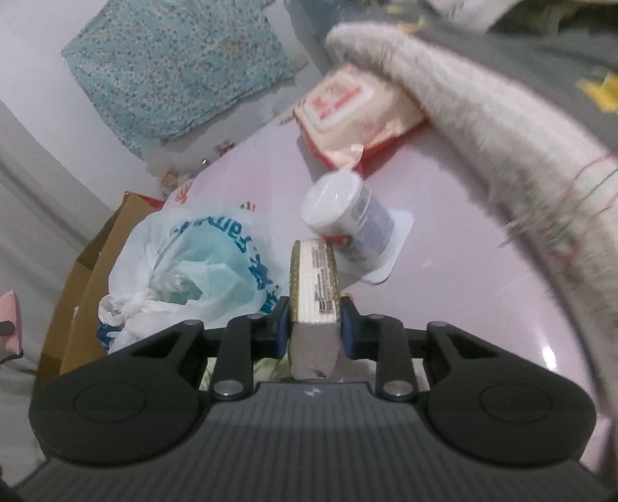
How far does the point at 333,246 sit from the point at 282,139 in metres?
0.312

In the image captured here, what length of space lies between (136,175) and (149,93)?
531 mm

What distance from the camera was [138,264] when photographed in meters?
0.226

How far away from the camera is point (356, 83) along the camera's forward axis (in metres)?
0.297

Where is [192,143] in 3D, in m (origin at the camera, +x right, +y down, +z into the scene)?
(-0.778, -0.607, 1.672)

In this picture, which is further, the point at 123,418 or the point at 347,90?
the point at 347,90

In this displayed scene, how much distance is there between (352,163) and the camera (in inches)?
10.33

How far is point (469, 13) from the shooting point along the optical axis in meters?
0.244

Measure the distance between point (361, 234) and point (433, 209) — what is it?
63 millimetres

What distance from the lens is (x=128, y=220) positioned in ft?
1.193

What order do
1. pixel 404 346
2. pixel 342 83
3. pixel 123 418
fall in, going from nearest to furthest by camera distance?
pixel 123 418 < pixel 404 346 < pixel 342 83

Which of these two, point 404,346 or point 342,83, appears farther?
point 342,83

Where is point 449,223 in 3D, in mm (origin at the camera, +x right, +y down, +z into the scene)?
(96, -11, 190)

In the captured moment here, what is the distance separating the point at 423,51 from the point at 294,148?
243 mm

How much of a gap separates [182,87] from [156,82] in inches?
6.84

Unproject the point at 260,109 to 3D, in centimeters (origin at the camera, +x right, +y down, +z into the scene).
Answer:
(-32.5, -79.0, 162.9)

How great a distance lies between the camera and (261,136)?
52.1cm

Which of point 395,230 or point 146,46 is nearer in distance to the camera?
point 395,230

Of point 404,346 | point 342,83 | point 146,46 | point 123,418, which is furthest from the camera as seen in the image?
point 146,46

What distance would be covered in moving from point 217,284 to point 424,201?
16.9 centimetres

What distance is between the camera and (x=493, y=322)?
13.6 cm

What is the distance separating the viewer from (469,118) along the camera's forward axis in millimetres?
164

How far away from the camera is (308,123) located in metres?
0.318
